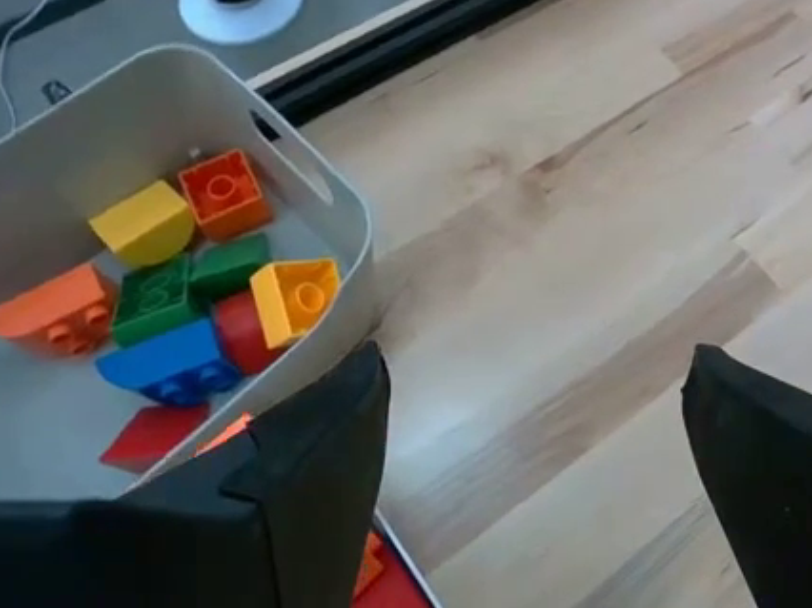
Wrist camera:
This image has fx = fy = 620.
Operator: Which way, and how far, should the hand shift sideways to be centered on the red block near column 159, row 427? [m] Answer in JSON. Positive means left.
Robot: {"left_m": 0.144}
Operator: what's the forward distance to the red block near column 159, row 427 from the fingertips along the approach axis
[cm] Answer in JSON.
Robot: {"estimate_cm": 12.3}
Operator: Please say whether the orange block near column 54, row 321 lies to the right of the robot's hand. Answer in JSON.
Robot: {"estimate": false}
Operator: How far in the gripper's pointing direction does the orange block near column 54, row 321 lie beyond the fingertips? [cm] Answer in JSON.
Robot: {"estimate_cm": 13.8}
